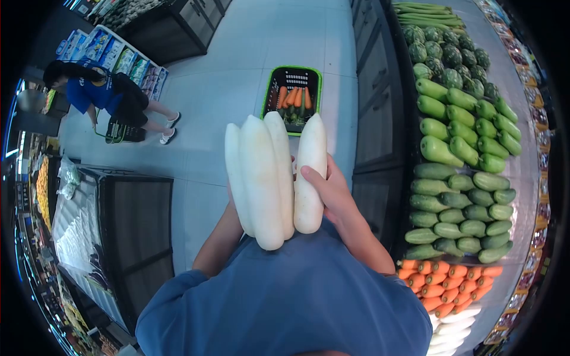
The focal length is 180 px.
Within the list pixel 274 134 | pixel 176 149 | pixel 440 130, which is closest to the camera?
pixel 274 134

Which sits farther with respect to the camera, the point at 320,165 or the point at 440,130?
the point at 440,130

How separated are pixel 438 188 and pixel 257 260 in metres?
0.616

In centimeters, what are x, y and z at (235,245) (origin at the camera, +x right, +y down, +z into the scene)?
(-11.9, 16.6, 41.6)

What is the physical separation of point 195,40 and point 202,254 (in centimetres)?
230.8

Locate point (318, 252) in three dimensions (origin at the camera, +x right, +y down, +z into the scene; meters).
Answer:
(0.066, 0.146, 0.329)

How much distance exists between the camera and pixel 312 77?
119.3 cm

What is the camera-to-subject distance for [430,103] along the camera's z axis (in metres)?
0.472

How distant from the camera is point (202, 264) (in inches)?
15.24

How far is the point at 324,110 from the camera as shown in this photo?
5.139 feet

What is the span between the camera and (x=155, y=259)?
141.9 centimetres

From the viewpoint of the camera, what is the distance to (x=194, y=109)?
1661mm

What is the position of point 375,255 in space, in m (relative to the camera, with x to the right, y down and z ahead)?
(0.202, 0.172, 0.342)

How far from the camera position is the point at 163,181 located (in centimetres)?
156.8

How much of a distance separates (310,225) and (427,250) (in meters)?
0.501

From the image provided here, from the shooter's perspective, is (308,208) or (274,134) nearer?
(308,208)

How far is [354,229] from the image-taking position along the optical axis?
1.084 ft

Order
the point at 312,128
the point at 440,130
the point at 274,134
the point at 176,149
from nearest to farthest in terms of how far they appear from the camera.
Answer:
the point at 312,128, the point at 274,134, the point at 440,130, the point at 176,149

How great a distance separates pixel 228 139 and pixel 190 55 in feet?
7.594

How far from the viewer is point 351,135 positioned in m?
1.468

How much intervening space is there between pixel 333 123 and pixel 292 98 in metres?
0.454

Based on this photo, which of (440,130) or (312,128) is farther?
(440,130)

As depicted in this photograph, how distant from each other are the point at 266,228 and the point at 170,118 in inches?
77.34
